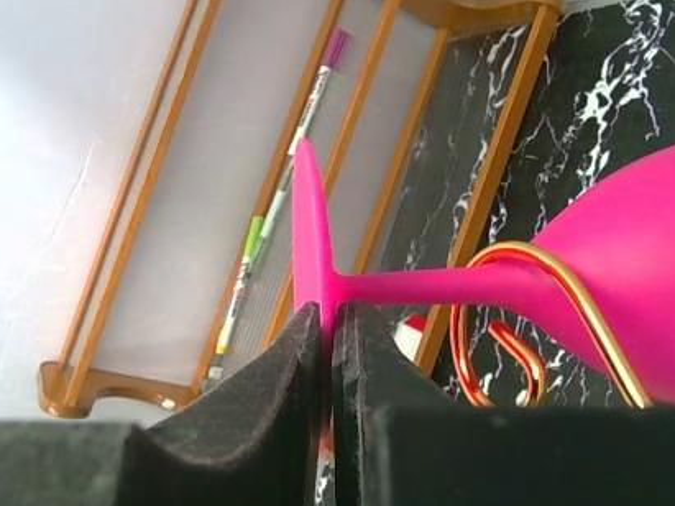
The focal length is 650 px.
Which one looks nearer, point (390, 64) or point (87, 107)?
point (87, 107)

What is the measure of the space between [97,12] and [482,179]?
382mm

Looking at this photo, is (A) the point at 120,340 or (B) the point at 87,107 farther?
(A) the point at 120,340

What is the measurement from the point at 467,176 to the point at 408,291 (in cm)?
49.7

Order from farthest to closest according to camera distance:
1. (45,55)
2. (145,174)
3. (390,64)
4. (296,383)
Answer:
(390,64), (45,55), (145,174), (296,383)

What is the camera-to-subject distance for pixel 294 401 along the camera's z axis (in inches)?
3.79

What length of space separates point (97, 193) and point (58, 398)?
0.628 ft

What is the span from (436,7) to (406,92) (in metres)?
0.099

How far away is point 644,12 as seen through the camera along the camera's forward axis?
501 millimetres

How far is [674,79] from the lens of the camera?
0.463m

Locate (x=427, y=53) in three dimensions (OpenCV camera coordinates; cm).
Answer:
(10.4, -22.9, 73.3)

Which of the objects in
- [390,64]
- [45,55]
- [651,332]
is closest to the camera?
[651,332]

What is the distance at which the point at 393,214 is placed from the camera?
2.395ft

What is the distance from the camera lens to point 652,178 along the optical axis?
16.1 cm

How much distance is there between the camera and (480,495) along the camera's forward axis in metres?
0.033

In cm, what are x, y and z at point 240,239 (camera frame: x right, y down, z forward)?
(-10.1, -1.5, 68.5)

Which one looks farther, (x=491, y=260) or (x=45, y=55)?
(x=45, y=55)

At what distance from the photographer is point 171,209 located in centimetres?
64.9

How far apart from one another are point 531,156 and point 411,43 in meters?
0.233

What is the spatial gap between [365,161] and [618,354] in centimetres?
58.9

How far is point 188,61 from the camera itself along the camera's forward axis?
0.524 m

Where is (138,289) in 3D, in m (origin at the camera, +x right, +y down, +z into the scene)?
(-0.195, 0.036, 0.647)

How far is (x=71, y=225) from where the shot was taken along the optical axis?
61.2 cm
